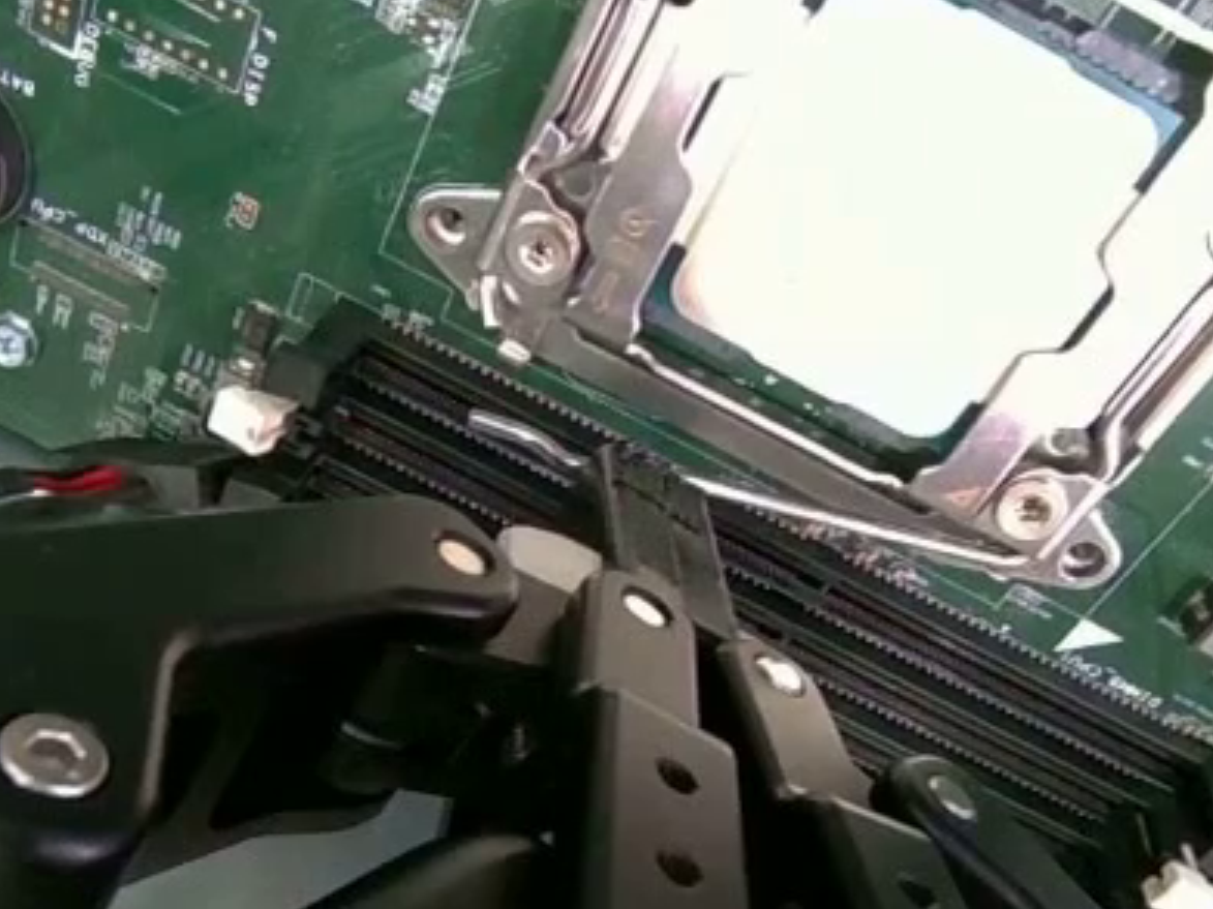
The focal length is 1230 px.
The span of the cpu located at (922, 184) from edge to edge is 44 millimetres.
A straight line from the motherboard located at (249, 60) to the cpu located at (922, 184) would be 82 millimetres long.
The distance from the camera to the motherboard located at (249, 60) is 150 millimetres.
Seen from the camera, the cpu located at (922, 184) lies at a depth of 134 millimetres.
